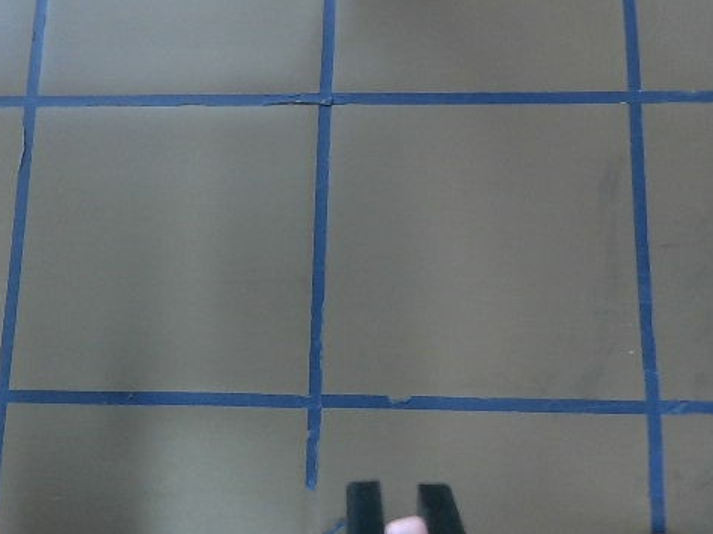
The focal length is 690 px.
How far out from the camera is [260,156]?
0.550 meters

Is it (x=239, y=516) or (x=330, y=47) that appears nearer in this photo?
(x=239, y=516)

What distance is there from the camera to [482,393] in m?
0.509

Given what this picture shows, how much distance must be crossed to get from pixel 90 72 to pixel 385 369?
342mm

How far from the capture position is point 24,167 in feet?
1.836

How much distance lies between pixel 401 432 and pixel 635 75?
33.1 cm

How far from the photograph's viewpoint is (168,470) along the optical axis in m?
0.512

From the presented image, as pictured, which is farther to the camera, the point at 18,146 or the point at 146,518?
the point at 18,146

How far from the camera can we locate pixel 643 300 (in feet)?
1.687

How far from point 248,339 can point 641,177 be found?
324mm

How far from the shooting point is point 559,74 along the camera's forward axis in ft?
1.801

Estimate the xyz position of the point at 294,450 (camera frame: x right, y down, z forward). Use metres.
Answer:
(-0.045, 0.135, 0.509)

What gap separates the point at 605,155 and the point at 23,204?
0.460 m

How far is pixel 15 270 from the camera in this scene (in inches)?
21.46

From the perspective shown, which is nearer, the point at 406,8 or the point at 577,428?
the point at 577,428

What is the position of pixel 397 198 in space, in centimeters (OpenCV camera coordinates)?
(3.1, -5.3, 53.8)

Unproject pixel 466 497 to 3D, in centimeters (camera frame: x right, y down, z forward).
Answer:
(7.8, 16.5, 49.7)

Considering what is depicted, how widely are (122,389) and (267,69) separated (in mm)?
277

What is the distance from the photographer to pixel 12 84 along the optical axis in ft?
1.880

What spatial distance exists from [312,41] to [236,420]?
307 millimetres

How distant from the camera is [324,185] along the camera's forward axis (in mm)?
544
